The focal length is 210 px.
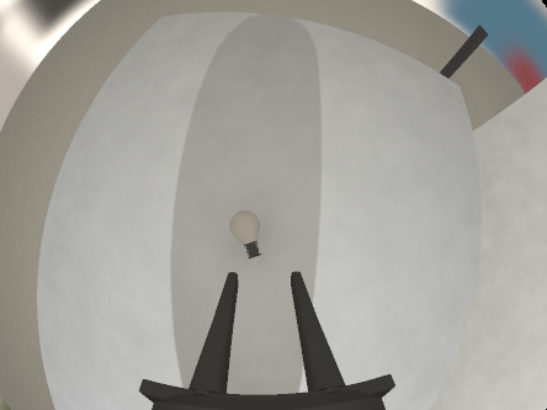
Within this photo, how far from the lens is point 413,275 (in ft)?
0.682

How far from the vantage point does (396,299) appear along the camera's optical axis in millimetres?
202

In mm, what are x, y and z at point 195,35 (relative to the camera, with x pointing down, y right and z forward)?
(-309, -140, 280)

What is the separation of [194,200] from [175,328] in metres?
0.145

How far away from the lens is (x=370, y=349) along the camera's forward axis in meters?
0.189

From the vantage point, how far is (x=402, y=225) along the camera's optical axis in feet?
0.721

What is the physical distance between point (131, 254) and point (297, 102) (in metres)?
0.274

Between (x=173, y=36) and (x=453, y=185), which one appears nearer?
(x=453, y=185)

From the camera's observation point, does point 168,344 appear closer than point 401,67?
Yes

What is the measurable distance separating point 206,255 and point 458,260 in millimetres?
333

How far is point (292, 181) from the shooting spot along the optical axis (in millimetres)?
226

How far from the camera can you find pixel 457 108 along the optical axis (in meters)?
0.270

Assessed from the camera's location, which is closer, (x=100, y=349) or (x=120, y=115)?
(x=100, y=349)

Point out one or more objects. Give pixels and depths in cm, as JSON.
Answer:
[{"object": "bulb", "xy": [247, 230], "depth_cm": 18.7}]

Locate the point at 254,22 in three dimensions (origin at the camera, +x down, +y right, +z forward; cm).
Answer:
(-33.6, -3.4, 28.9)

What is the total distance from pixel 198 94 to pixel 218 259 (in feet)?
0.702

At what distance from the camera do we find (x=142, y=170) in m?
0.224

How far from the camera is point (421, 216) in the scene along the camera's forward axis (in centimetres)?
22.3
